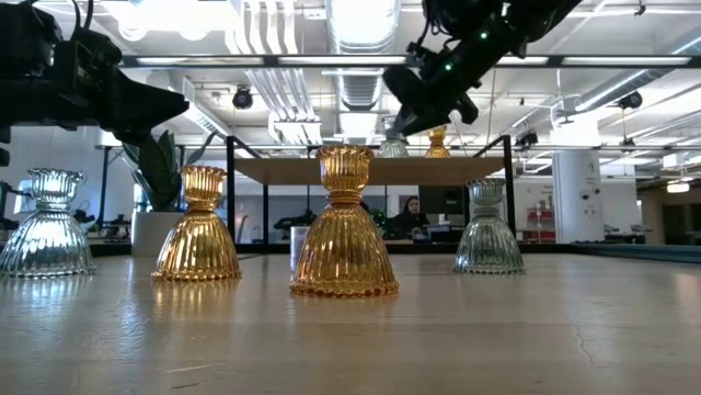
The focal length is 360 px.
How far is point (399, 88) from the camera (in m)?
0.475
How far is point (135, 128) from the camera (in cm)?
45.2
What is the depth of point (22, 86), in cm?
39.6
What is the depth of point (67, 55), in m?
0.345
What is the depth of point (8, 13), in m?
0.401
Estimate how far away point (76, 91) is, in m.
0.344
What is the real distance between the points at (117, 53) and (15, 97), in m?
0.120
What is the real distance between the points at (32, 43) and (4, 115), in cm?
8.9
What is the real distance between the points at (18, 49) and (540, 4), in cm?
60.8
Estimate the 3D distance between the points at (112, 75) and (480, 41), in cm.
44.0
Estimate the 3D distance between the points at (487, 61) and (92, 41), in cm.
48.5
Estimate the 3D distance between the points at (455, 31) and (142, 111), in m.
0.421
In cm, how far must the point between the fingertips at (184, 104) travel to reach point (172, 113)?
2.2
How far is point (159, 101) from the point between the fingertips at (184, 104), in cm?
3.1
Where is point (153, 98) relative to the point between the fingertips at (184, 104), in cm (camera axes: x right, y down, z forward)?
-2.4, -0.1, -2.7
